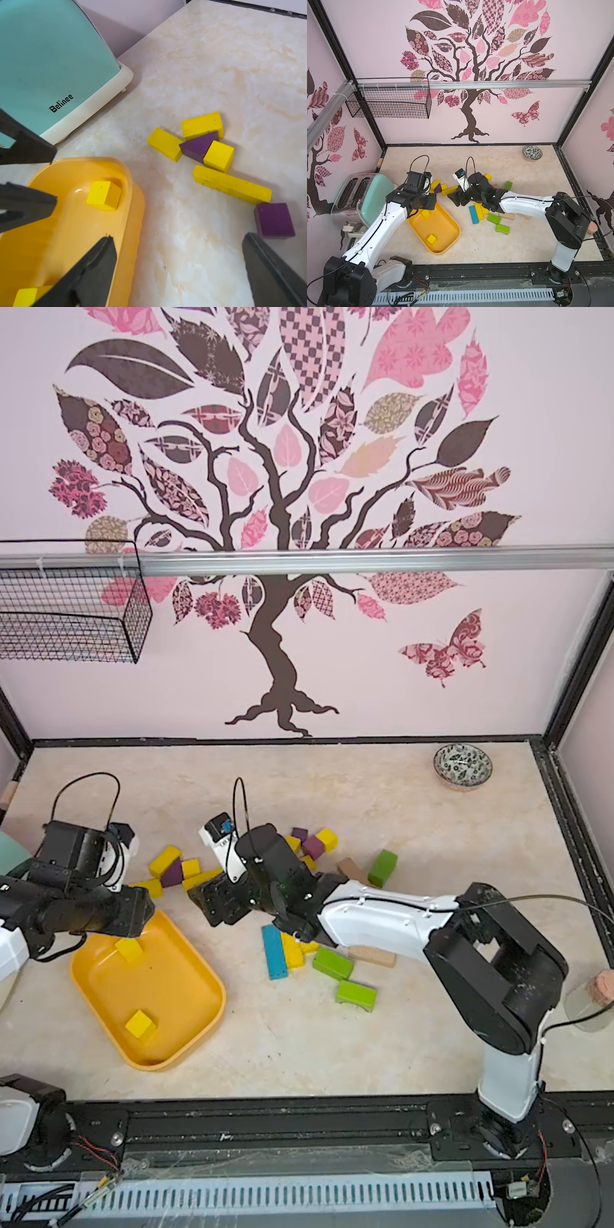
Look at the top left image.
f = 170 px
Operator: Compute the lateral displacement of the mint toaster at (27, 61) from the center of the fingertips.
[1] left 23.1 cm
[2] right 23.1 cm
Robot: [1] left 23.1 cm
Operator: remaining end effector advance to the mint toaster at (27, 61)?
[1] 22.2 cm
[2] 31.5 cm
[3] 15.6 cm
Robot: [1] 22.2 cm
